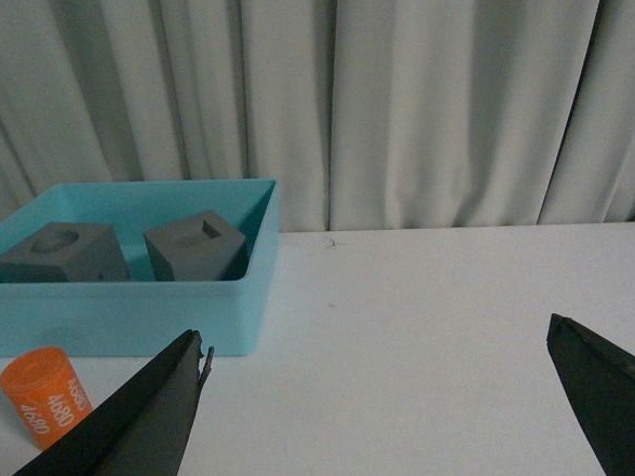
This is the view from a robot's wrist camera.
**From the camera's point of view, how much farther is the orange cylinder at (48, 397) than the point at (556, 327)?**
About 23.7 cm

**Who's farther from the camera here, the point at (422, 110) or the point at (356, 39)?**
The point at (422, 110)

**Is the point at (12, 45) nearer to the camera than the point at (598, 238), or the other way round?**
The point at (12, 45)

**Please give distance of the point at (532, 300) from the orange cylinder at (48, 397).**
About 50.9 cm

